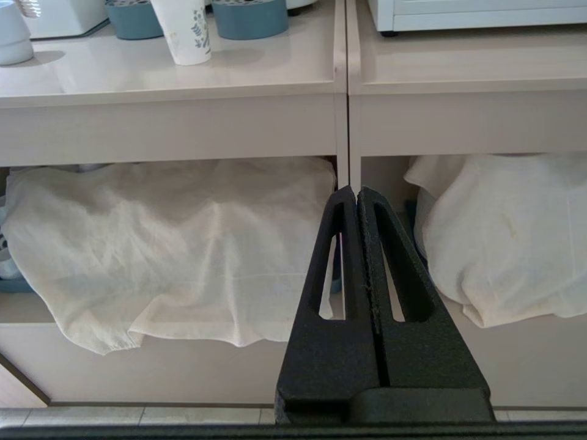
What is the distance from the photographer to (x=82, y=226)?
0.844 meters

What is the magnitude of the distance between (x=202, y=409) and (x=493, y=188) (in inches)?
36.26

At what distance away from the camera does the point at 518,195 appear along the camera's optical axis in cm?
66.2

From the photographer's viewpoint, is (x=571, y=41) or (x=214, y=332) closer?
(x=571, y=41)

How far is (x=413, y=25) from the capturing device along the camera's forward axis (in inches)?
21.63

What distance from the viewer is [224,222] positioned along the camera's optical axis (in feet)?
2.519

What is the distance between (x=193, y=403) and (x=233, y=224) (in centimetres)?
58.4

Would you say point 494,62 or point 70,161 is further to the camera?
point 70,161

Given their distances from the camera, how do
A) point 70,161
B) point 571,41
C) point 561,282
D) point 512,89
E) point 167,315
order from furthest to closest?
point 167,315, point 561,282, point 70,161, point 571,41, point 512,89

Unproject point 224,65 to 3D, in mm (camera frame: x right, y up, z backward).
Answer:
(-93, 211, -548)

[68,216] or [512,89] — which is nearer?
[512,89]

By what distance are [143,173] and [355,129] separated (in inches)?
21.05

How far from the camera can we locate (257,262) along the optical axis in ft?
2.594

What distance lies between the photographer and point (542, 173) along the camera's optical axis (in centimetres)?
63.6

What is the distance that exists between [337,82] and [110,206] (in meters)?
0.564

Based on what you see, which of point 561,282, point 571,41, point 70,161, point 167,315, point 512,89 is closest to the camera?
point 512,89

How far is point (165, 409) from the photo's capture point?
1099mm

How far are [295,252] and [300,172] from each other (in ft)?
0.530

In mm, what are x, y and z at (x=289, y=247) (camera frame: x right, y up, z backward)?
(-7, -54, -788)

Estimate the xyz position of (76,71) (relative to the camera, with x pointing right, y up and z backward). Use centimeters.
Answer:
(-30.6, 21.0, -58.4)

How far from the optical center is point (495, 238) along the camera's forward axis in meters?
0.709

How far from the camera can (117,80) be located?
1.781 feet

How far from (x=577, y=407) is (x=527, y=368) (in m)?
0.267
